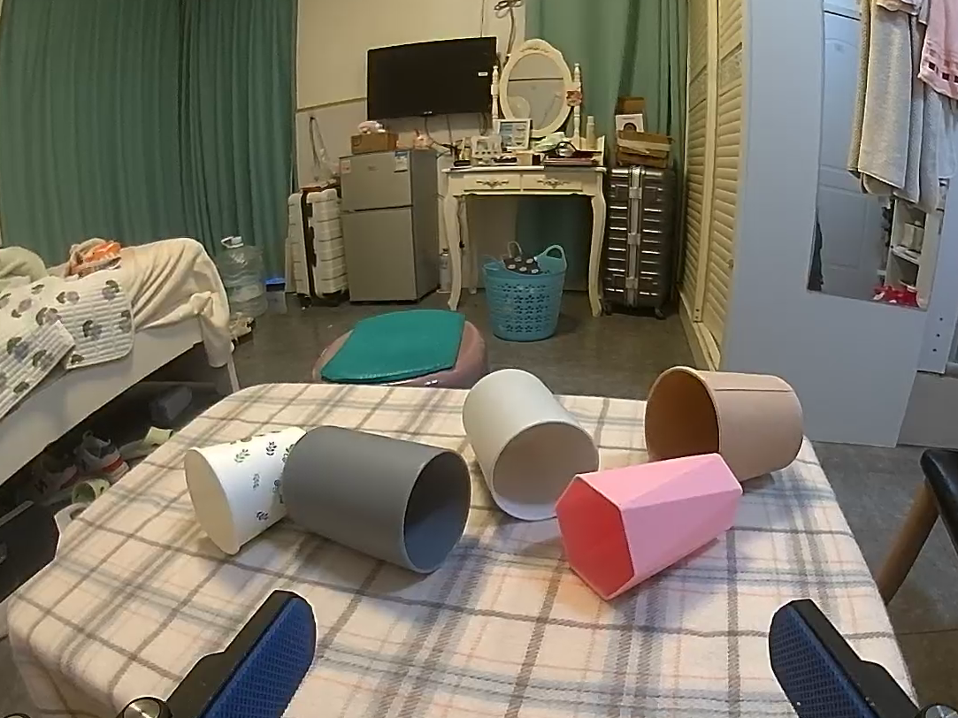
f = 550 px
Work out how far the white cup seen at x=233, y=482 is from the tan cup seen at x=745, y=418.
31.7 cm.
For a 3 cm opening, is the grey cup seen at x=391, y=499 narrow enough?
No.
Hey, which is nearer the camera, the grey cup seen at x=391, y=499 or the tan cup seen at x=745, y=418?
The grey cup.
